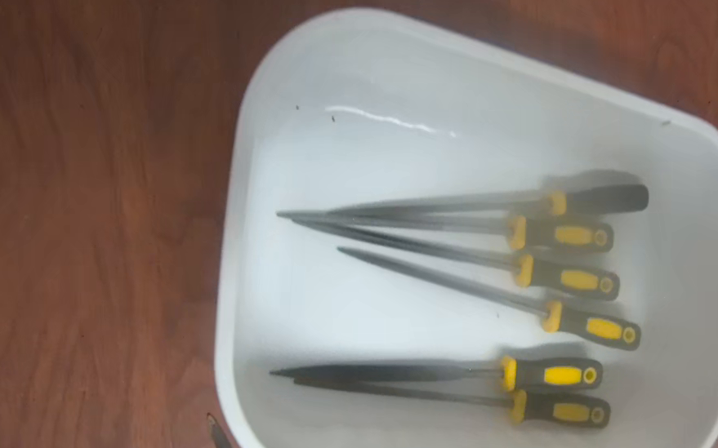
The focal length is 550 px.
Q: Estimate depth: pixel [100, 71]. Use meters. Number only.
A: 0.246
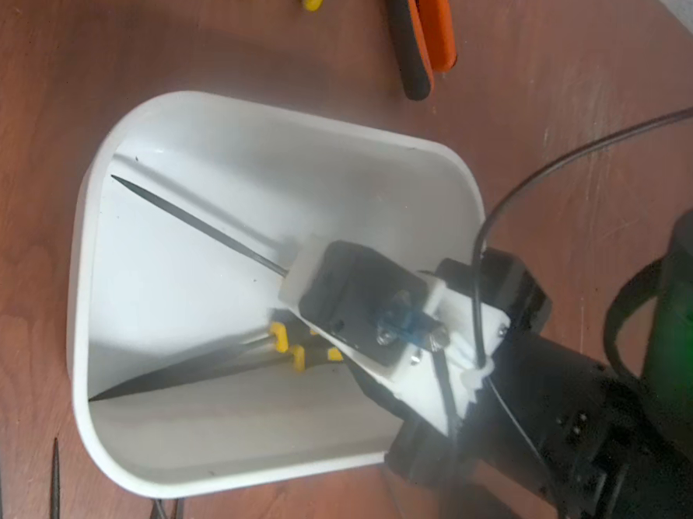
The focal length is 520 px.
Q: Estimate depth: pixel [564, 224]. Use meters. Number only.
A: 0.546
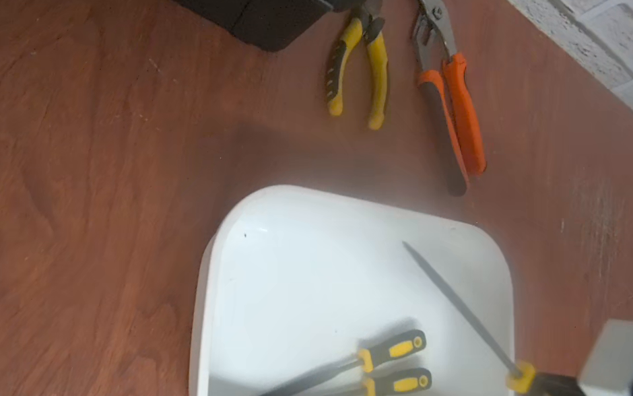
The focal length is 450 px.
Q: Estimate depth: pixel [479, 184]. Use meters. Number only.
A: 0.457
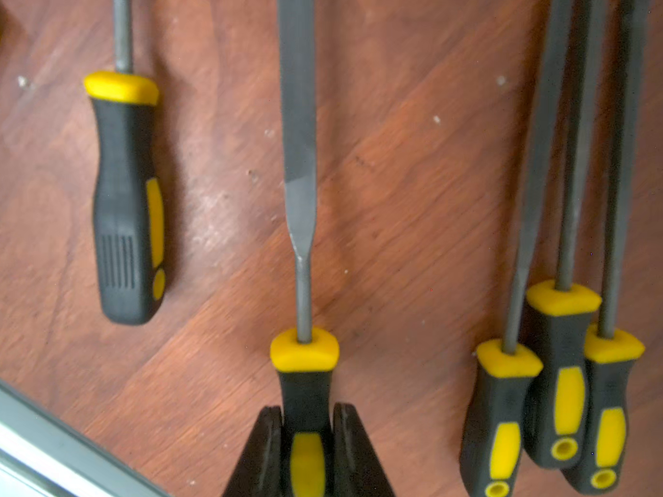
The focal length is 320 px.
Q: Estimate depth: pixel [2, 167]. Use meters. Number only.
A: 0.083
